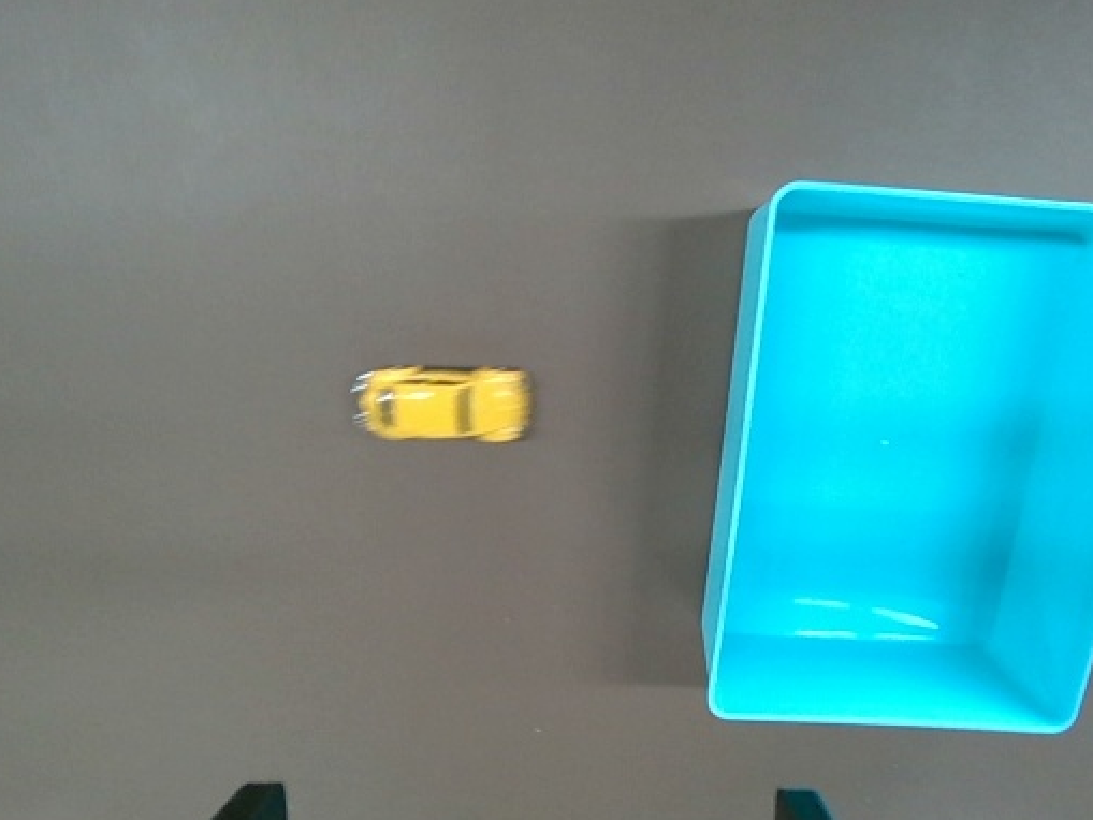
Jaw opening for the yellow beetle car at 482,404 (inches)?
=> 1.8in
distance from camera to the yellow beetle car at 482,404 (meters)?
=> 0.540m
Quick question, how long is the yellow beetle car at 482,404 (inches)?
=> 4.7in
